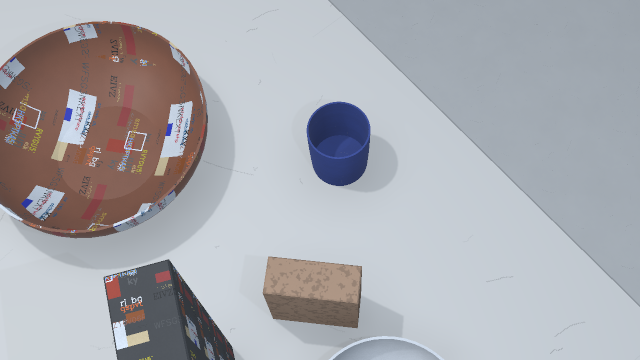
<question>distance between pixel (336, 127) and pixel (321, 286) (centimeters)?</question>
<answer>15.1 centimeters</answer>
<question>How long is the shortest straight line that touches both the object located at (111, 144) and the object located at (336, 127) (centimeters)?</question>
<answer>7.2 centimeters</answer>
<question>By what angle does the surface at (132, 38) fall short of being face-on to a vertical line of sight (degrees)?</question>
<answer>76 deg</answer>
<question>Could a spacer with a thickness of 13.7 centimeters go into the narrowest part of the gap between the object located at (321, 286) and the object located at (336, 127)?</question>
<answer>no</answer>
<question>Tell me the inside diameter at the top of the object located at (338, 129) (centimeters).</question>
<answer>4.3 centimeters</answer>
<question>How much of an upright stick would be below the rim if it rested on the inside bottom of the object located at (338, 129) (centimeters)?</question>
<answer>5.0 centimeters</answer>
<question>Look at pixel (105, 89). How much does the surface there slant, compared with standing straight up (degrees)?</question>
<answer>62 deg</answer>
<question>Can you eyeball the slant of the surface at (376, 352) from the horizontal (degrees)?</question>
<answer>55 deg</answer>
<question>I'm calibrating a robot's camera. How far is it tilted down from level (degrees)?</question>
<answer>67 deg</answer>
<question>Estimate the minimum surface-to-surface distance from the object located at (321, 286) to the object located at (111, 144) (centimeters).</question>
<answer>8.7 centimeters</answer>
